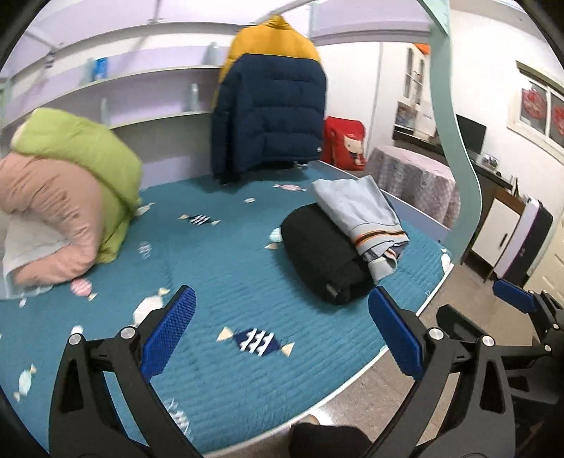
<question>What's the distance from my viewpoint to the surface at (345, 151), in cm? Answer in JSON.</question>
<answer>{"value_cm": 144.0}</answer>
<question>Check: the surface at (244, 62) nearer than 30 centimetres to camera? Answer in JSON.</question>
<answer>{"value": false}</answer>
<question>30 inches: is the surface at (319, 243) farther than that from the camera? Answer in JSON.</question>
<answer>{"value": false}</answer>
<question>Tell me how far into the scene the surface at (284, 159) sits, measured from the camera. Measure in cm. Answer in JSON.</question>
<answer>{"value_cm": 101.6}</answer>
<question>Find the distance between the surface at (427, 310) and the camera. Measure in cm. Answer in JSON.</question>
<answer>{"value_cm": 97.4}</answer>
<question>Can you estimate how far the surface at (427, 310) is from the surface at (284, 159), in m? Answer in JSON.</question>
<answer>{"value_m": 1.162}</answer>
